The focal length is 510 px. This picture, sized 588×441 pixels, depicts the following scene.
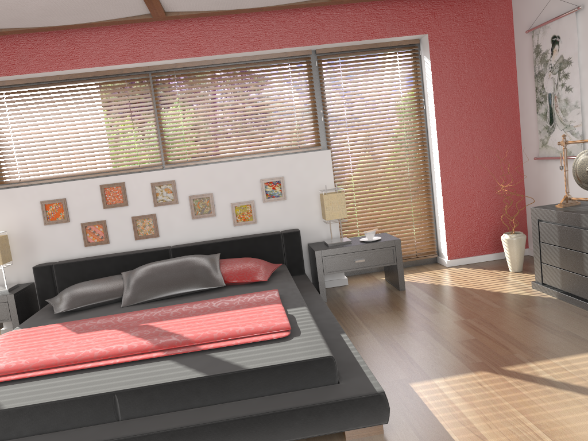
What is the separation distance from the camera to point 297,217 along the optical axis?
174 inches

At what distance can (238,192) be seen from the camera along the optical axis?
4.33m

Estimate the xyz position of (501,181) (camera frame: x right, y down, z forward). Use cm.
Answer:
(192, -36, 470)

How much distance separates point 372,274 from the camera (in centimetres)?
477

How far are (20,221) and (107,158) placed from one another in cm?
86

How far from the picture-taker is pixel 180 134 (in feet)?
14.7

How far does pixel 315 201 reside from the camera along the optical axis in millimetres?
4419

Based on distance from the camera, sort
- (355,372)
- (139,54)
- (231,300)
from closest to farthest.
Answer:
(355,372) < (231,300) < (139,54)

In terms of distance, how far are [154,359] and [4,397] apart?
621mm

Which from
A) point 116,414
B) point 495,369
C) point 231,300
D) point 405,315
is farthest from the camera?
point 405,315

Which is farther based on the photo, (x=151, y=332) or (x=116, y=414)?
(x=151, y=332)

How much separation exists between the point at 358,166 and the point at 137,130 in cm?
200

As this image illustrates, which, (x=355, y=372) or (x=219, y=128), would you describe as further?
(x=219, y=128)

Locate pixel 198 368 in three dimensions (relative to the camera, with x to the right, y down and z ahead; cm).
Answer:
(-41, 64, 222)

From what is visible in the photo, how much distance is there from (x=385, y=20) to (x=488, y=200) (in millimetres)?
1870

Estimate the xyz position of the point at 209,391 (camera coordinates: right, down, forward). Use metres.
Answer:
(-0.35, 0.71, 2.12)

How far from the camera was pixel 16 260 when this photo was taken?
4181mm

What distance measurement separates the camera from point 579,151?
154 inches

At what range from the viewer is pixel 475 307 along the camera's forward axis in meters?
3.50

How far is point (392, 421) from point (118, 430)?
1129 millimetres

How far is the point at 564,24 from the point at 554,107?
0.63 metres

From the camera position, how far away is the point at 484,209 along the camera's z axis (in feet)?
15.5
